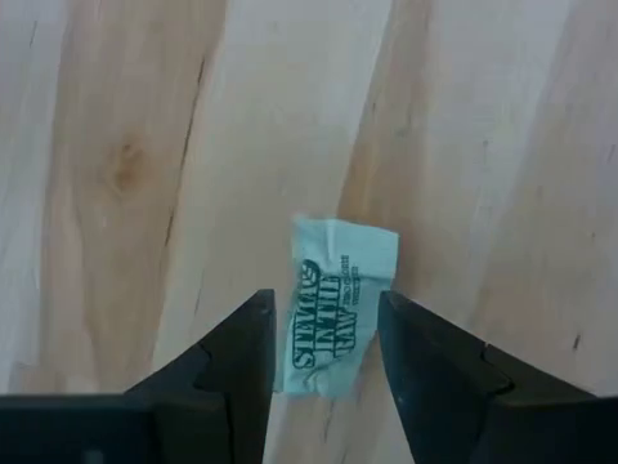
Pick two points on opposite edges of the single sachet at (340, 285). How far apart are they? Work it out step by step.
Real span ≈ 5.0 cm
Edges: (327, 396), (348, 222)
Span in the image = √((348 - 327)² + (396 - 222)²) = 175 px
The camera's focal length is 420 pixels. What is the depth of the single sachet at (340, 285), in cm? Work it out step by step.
Distance from the camera = focal length · real span / span in the image = 420 · 5.0 / 175 = 12.0 cm
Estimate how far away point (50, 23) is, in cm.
11.6
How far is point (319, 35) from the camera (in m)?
0.115
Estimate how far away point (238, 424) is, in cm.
6.4
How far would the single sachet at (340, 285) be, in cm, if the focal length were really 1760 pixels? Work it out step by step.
Distance from the camera = focal length · real span / span in the image = 1760 · 5.0 / 175 = 50.3 cm
